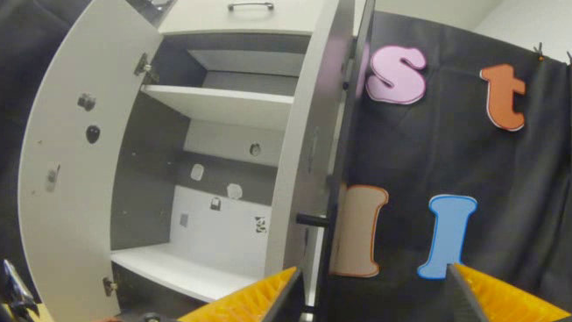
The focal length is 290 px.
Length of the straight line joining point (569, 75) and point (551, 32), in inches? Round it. 15 in
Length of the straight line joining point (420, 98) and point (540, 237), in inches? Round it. 26 in
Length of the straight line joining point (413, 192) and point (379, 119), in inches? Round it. 11 in
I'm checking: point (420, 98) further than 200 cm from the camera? no
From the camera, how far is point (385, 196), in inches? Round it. 30 in
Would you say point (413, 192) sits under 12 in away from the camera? no
